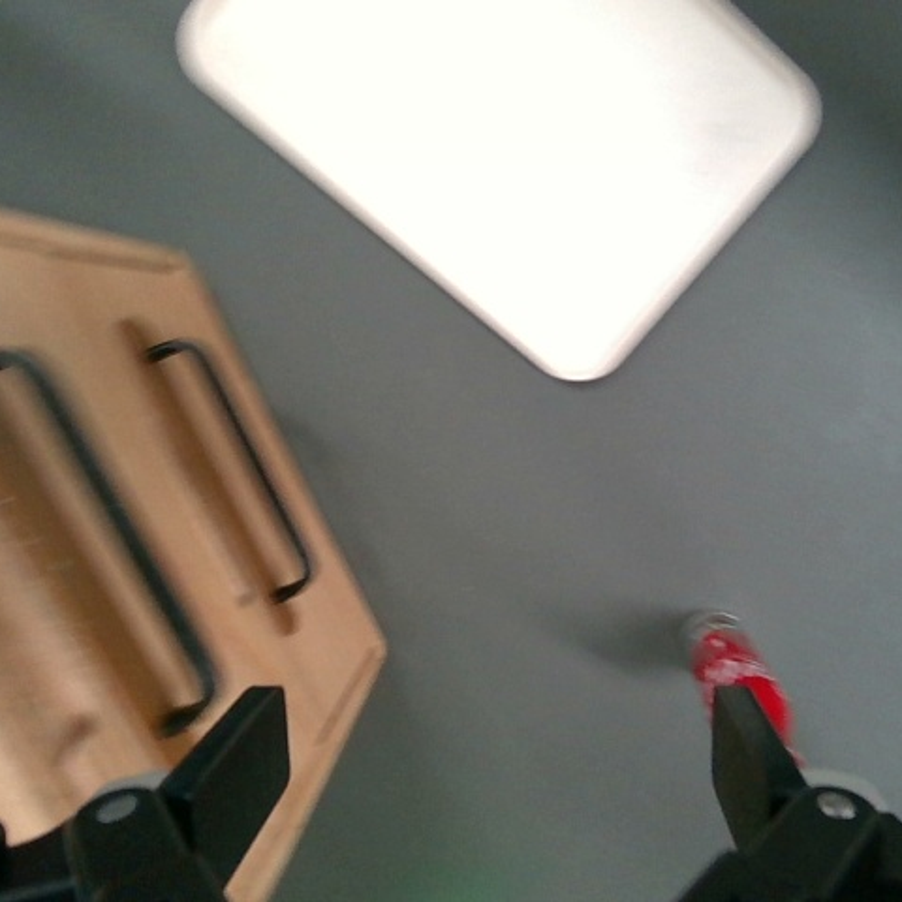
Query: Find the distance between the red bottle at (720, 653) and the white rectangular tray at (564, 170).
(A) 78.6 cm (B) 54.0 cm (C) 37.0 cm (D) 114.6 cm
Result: (C) 37.0 cm
